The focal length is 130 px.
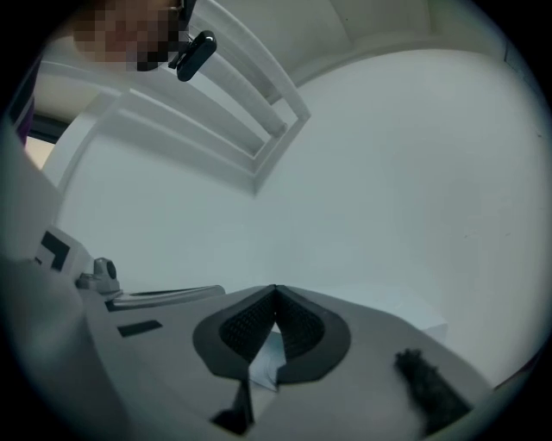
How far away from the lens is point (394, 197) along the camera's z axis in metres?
0.399

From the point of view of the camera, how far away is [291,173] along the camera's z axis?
724 mm

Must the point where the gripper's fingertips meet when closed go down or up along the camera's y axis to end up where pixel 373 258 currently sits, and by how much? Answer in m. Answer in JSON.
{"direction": "down", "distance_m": 0.093}

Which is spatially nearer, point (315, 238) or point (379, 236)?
point (379, 236)

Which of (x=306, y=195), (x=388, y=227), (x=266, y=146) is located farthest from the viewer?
(x=266, y=146)

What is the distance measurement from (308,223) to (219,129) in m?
0.852

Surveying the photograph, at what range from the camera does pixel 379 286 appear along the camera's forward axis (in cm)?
36.8

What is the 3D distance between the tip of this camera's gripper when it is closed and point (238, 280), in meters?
0.596

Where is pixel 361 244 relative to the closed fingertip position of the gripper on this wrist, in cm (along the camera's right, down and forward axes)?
(33.2, 4.2, 34.1)

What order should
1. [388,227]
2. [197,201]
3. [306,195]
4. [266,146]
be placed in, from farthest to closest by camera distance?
[266,146] > [306,195] > [197,201] > [388,227]

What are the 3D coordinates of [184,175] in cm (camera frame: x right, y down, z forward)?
(-43.4, -20.7, 51.4)

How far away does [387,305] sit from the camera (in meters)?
0.328

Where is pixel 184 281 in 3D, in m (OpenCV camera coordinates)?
(-0.360, 0.238, 0.412)

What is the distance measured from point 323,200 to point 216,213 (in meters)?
0.523

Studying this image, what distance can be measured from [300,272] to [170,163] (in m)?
0.781

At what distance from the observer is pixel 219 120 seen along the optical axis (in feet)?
2.306

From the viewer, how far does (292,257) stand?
0.605 m

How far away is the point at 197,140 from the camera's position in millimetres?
601

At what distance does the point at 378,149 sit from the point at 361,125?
0.617 feet

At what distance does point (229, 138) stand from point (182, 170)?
19.26 inches

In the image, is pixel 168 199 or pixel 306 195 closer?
pixel 168 199

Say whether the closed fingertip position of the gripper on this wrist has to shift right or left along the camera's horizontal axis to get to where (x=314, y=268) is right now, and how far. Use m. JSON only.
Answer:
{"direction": "right", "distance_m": 0.167}

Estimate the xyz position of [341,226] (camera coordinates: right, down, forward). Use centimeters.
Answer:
(26.4, 3.1, 50.9)

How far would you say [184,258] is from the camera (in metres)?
0.439

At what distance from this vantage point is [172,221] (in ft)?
1.431

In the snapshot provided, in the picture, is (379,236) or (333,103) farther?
(333,103)

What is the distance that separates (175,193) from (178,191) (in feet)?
0.048
